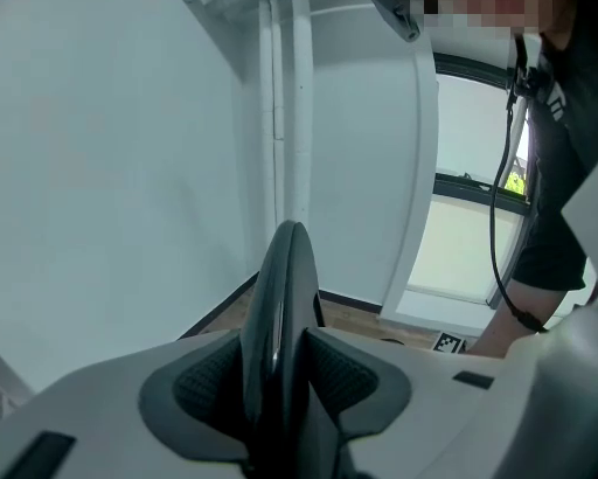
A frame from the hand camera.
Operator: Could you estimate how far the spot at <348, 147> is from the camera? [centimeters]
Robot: 94.2 centimeters
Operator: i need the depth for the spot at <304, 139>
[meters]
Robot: 0.808 meters
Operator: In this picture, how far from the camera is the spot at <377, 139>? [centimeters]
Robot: 87.9 centimeters
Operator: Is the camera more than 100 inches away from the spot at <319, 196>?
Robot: No
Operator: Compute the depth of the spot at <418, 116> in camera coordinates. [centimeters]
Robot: 75.5 centimeters
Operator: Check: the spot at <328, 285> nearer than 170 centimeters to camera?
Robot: Yes
